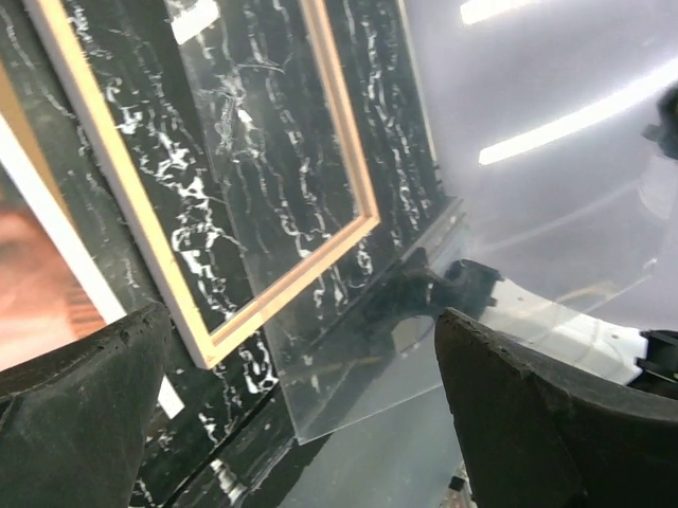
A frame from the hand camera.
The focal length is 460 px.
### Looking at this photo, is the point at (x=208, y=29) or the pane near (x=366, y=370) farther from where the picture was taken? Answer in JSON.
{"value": "pane near (x=366, y=370)"}

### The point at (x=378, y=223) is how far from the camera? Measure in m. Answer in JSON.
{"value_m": 0.694}

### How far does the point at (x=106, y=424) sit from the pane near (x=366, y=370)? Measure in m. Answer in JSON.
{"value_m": 0.596}

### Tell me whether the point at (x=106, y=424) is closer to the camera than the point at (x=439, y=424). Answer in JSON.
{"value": true}

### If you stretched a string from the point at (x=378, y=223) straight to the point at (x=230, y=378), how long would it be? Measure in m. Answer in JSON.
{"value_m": 0.333}

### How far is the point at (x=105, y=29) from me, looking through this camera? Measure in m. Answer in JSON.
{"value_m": 0.360}

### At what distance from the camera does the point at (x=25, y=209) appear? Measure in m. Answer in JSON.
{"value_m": 0.310}

